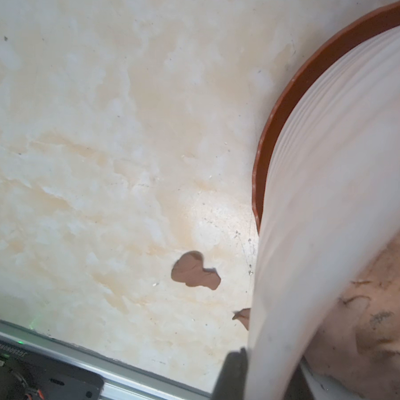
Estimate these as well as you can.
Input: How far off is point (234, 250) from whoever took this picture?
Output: 0.252 metres
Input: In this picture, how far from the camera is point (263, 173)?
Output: 0.208 metres
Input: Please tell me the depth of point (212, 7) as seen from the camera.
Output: 0.179 metres
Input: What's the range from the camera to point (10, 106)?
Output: 0.239 metres
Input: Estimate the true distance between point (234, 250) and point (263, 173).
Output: 0.074 metres
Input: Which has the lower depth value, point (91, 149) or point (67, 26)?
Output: point (67, 26)
